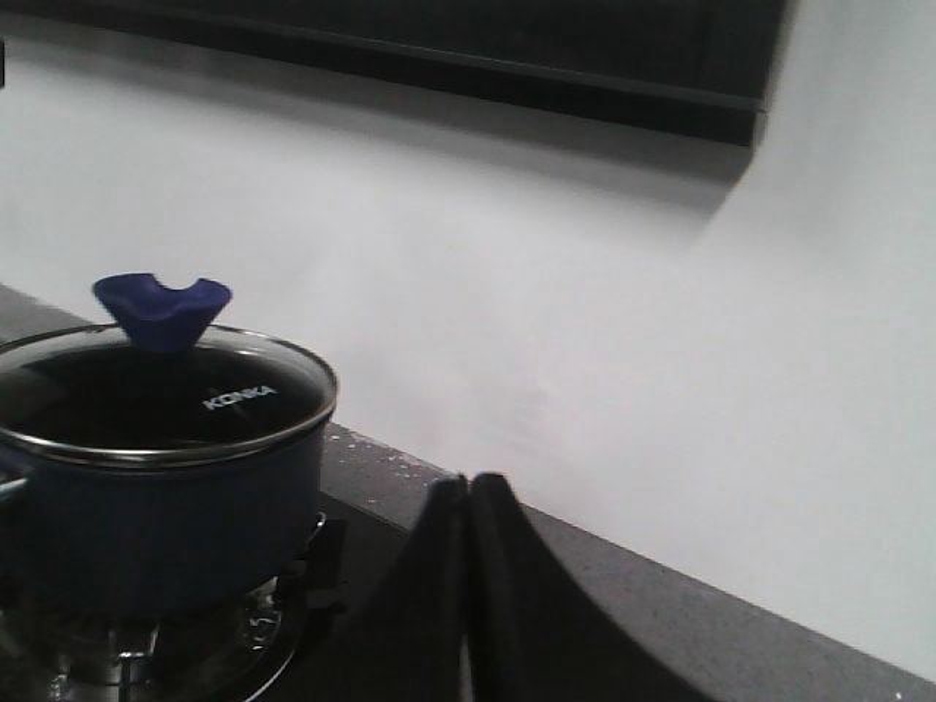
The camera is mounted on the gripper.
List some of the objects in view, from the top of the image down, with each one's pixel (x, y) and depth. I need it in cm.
1. black range hood: [695, 68], 39.5 cm
2. dark blue cooking pot: [144, 474], 29.1 cm

